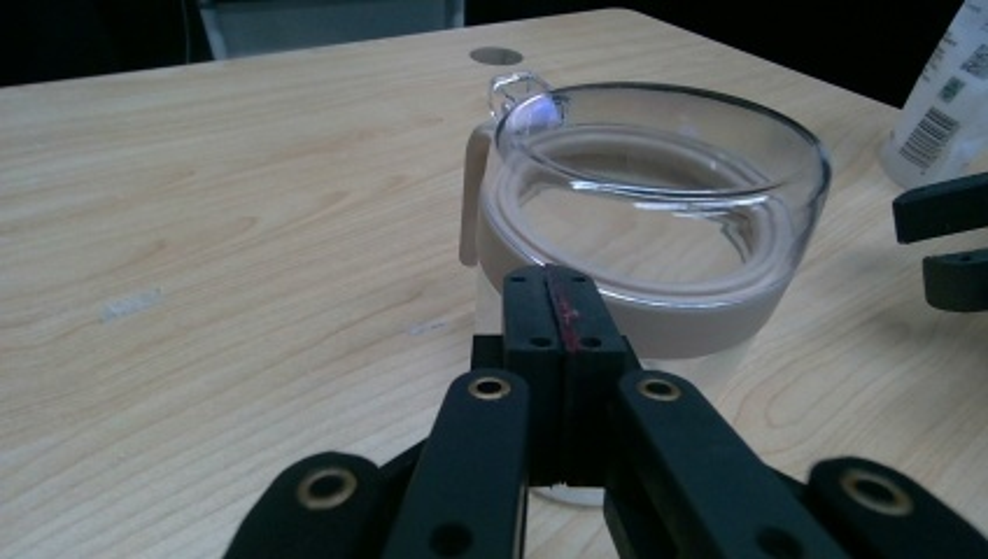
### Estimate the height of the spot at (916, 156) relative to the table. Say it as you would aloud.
Twenty-one millimetres

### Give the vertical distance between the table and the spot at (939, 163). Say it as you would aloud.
Twenty-three millimetres

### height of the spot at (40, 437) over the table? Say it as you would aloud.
Zero millimetres

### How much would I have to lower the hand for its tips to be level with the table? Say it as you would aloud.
Eighty-one millimetres

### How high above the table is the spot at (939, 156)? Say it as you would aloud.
Twenty-seven millimetres

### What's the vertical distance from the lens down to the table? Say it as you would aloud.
One hundred sixty-two millimetres

